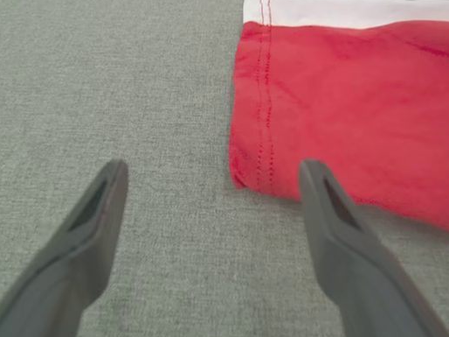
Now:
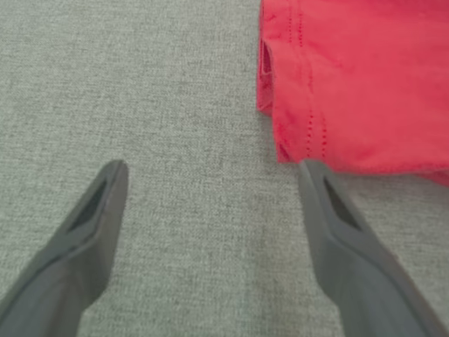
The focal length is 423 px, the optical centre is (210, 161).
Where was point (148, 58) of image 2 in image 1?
[146, 103]
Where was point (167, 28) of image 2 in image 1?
[163, 75]
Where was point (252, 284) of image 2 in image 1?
[243, 304]
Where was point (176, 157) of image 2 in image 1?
[174, 192]
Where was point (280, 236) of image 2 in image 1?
[268, 260]
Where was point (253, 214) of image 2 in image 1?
[244, 240]
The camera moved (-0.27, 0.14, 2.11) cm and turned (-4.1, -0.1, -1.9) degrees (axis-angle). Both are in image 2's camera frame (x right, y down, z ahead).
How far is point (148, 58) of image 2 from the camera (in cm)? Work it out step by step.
In image 1: (146, 103)
Lens distortion: small
Corrected for the turn = (146, 103) rotated by (4.1, 0.1, 1.9) degrees = (148, 70)
Shift in y = 70 − 58 = 12 px
Pixels from centre = 70 − 161 = -91 px
Depth = (focal length × move down − pixels from centre × move ahead) / shift = (423 × 0.14 − (-91) × 2.11) / 12 = (59.22 − (-192.01)) / 12 = 251.23 / 12 = 20.9 cm
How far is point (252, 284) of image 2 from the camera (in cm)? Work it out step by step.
In image 1: (243, 304)
Lens distortion: small
Corrected for the turn = (243, 304) rotated by (4.1, 0.1, 1.9) degrees = (239, 272)
Shift in x = 239 − 252 = -13 px
Pixels from centre = 239 − 210 = 29 px
Depth = (focal length × move right − pixels from centre × move ahead) / shift = (423 × (-0.27) − 29 × 2.11) / (-13) = (-114.21 − 61.19) / (-13) = -175.4 / (-13) = 13.5 cm
